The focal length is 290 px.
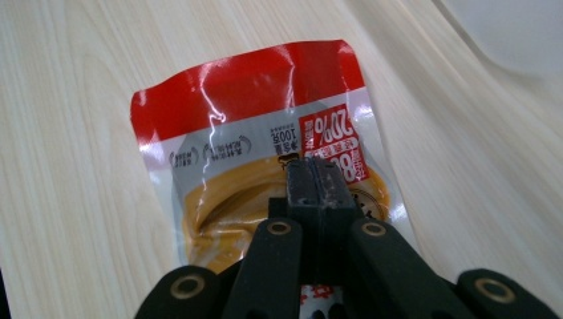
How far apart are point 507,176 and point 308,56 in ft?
0.27

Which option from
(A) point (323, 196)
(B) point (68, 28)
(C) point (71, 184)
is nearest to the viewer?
(A) point (323, 196)

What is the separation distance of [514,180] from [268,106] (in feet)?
0.30

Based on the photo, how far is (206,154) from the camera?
92 millimetres

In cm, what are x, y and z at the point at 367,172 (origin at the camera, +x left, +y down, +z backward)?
(-2.8, 0.4, -9.3)

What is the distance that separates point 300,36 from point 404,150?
0.07 m

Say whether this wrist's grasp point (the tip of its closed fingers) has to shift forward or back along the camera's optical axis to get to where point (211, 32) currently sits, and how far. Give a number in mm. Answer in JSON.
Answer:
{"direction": "forward", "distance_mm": 21}

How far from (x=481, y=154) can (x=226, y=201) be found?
9.4 centimetres

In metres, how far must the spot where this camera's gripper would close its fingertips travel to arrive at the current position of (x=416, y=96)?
0.06

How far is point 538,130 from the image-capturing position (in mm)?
106

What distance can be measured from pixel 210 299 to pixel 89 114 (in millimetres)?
119

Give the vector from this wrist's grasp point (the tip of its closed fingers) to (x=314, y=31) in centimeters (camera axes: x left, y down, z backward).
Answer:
(-0.6, -6.3, -1.5)

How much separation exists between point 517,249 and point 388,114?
0.06 metres

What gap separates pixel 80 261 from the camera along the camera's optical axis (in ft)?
0.38

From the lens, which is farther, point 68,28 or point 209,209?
point 68,28

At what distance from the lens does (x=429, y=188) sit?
0.11 m

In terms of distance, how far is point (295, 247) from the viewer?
2.48 inches

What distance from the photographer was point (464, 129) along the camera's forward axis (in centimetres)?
10.9

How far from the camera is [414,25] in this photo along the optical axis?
0.12 meters

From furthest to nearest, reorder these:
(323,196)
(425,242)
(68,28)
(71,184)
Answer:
(68,28) > (71,184) > (425,242) > (323,196)

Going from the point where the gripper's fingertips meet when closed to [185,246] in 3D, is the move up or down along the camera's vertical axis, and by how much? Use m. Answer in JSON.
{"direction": "down", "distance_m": 0.026}

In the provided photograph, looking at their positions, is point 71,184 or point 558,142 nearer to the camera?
point 558,142

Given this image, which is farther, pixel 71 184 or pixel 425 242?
pixel 71 184

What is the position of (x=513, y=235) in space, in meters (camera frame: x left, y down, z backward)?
(-0.080, 0.026, -0.099)

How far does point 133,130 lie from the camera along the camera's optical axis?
127mm

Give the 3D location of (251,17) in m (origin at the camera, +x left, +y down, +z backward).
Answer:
(0.014, -0.065, -0.133)

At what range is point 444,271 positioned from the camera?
9.9 centimetres
